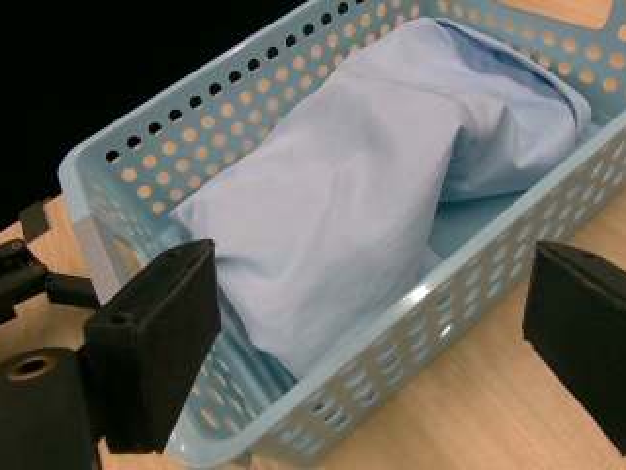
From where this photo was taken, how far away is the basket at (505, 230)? Estimated at 141 millimeters.
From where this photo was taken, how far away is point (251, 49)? Estimated at 273 millimeters.
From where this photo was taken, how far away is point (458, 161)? Estimated at 203 millimeters.
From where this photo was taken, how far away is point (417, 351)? Estimated at 178 millimeters.
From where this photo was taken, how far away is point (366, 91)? Estimated at 232 millimeters.
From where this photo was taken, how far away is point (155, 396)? Estimated at 70 millimeters.
